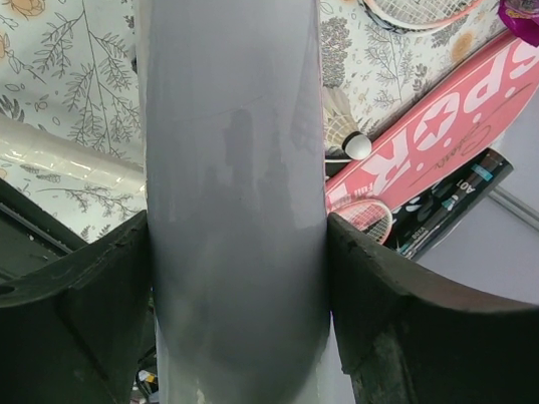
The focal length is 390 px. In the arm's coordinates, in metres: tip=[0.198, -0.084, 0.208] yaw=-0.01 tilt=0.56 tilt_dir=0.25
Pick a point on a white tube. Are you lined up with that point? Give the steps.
White tube: at (0, 137)
Going straight down, the gripper lands at: (239, 217)
Offset right in the picture: about -0.080 m
Offset up in the picture: about -0.033 m (measured in the arm's xy plane; from this camera angle, the point appears above the landing spot)
Picture right, in the arm's axes = (cos(yaw), sin(yaw)) = (cos(-0.01), sin(-0.01)) = (1.000, -0.010)
Picture up, in the arm's axes = (-sin(yaw), cos(yaw)) = (0.010, 1.000)
Move = offset right * picture right + offset up * picture up = -0.080 * (1.000, -0.010) + (-0.033) * (0.010, 1.000) = (-0.080, -0.032) m
Target = tip + move = (0.198, -0.084) + (-0.080, -0.032) = (0.118, -0.116) m
Length of the move = sqrt((-0.080)^2 + (-0.032)^2) = 0.086 m
Lined up (within 0.02 m)? 0.086 >= 0.02, so no
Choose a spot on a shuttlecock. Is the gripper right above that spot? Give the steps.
Shuttlecock: at (341, 133)
Going straight down, the gripper lands at: (239, 217)
Offset right in the picture: about 0.209 m
Offset up in the picture: about -0.132 m (measured in the arm's xy plane; from this camera angle, the point appears above the landing spot)
Picture right, in the arm's axes = (cos(yaw), sin(yaw)) = (cos(-0.01), sin(-0.01)) = (1.000, -0.010)
Picture up, in the arm's axes = (-sin(yaw), cos(yaw)) = (0.010, 1.000)
Move = offset right * picture right + offset up * picture up = 0.209 * (1.000, -0.010) + (-0.132) * (0.010, 1.000) = (0.208, -0.134) m
Target = tip + move = (0.198, -0.084) + (0.208, -0.134) = (0.406, -0.218) m
Length of the move = sqrt(0.208^2 + (-0.134)^2) = 0.247 m
Lined up (within 0.02 m)? 0.247 >= 0.02, so no
